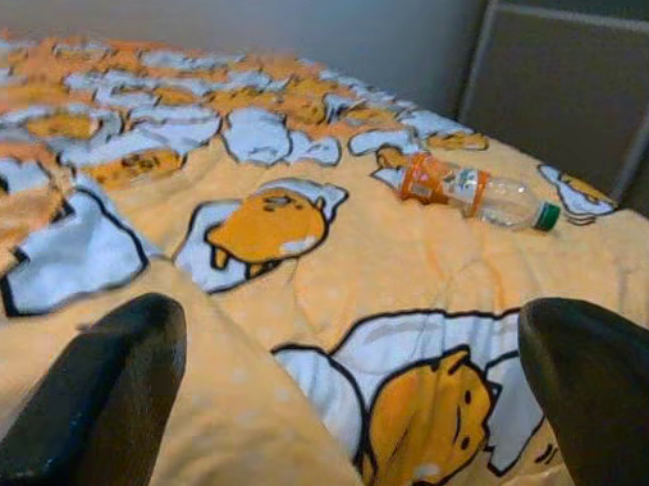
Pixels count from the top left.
What would you say the width of the bottle is (centimetres)?
5.2
length the bottle please
Measure in centimetres.
18.1
Now determine: the yellow blanket or the bottle, which is farther from the camera?
bottle
